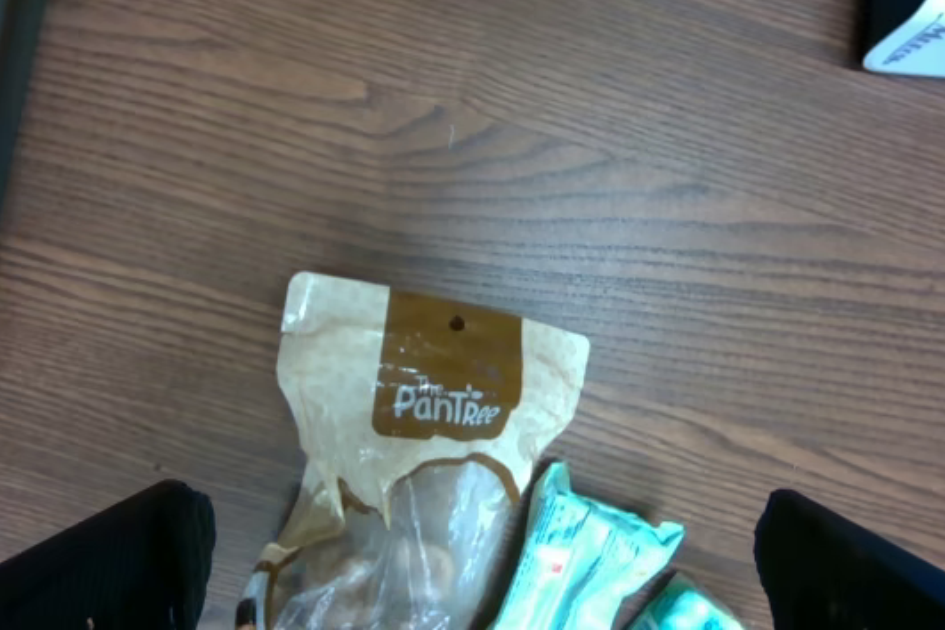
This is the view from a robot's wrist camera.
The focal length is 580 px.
If the teal wrapper located at (593, 552) and the pantree pouch located at (431, 383) were both pushed leftward across the camera's view, which of the pantree pouch located at (431, 383) or the teal wrapper located at (593, 552) would be in the lead? -> the pantree pouch
Reading the scene right to left like a line of text, which comes first, the teal wrapper located at (593, 552) or the pantree pouch located at (431, 383)? -> the teal wrapper
